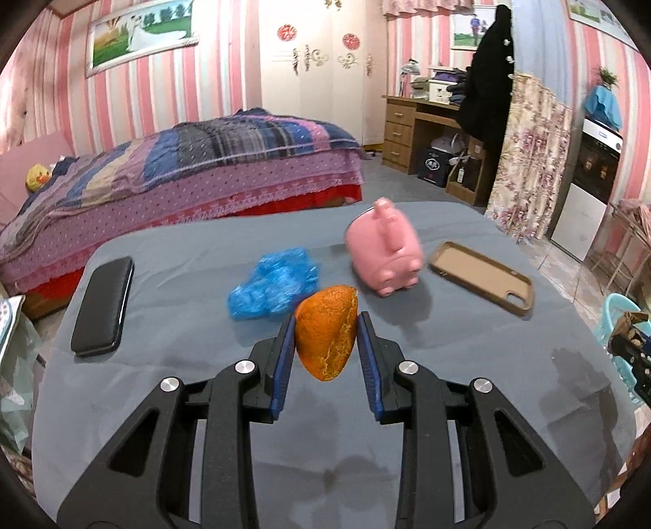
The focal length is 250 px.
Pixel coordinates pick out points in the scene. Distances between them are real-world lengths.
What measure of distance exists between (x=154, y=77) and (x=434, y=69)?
2.85m

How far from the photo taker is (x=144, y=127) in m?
1.91

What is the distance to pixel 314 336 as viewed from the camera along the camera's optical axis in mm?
102

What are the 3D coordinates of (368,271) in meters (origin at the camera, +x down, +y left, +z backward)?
(0.012, -0.043, -0.249)

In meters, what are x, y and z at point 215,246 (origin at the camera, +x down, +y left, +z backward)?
(-0.018, 0.150, -0.322)

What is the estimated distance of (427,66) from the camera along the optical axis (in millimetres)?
1875

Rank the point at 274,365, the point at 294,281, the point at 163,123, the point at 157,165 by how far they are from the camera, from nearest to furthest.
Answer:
1. the point at 274,365
2. the point at 294,281
3. the point at 157,165
4. the point at 163,123

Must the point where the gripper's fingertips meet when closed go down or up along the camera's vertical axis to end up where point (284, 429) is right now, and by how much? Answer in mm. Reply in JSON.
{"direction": "down", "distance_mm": 90}

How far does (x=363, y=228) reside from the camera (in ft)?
0.83

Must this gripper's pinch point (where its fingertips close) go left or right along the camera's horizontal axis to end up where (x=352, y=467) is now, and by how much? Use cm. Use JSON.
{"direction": "right", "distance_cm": 1.9}

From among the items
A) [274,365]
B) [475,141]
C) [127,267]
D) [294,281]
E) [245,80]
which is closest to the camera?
[274,365]

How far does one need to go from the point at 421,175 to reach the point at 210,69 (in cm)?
250.5

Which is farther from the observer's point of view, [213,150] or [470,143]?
[470,143]

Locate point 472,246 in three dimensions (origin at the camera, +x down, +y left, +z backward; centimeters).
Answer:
(-1.9, -22.3, -33.4)

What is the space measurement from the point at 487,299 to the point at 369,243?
0.530 feet

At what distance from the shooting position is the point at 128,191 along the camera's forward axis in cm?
72.9

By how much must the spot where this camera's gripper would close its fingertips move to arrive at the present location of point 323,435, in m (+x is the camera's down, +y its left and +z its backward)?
(0.092, 0.001, -0.019)

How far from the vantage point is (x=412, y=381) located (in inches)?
2.59

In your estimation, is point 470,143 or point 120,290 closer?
point 120,290

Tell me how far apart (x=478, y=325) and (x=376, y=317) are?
0.371 feet

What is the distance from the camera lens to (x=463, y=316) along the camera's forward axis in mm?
234

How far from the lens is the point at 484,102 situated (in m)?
1.12

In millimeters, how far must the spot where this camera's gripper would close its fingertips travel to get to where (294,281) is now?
99

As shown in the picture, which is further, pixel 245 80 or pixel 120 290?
pixel 245 80

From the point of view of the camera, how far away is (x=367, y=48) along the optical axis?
2.10m

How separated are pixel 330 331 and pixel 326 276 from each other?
18.3cm

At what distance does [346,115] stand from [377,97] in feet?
1.69
